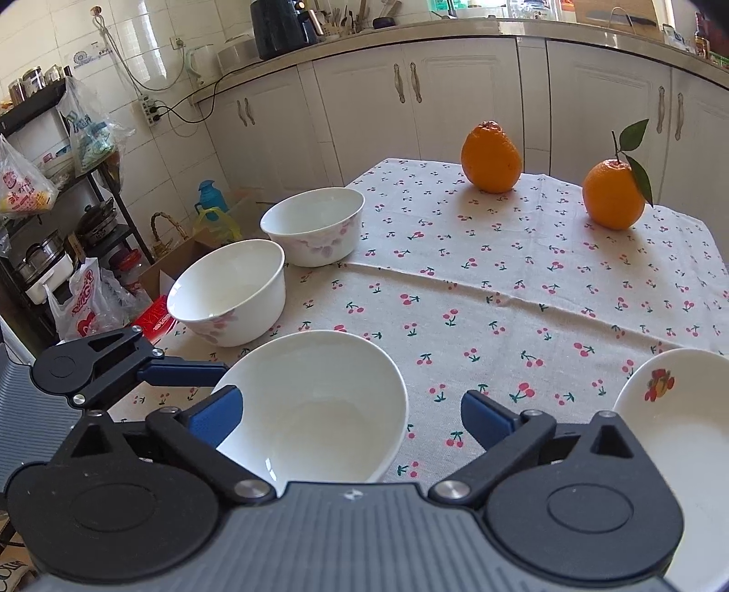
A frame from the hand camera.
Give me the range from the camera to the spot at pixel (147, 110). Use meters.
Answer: About 1.247 m from the camera.
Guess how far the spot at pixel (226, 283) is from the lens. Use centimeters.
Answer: Its depth is about 32.1 cm.
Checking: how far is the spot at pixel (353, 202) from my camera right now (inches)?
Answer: About 14.0 in.
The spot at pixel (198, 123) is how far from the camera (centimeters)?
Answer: About 153.8 cm.
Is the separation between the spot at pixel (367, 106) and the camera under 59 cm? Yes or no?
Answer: No.
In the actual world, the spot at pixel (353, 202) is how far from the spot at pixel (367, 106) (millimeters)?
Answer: It's about 961 mm.
